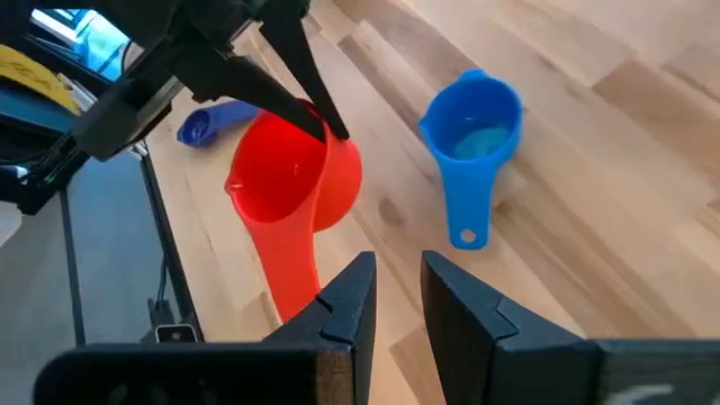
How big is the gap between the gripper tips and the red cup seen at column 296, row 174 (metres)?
About 0.159 metres from the red cup seen at column 296, row 174.

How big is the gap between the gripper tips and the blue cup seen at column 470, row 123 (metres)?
About 0.258 metres from the blue cup seen at column 470, row 123.

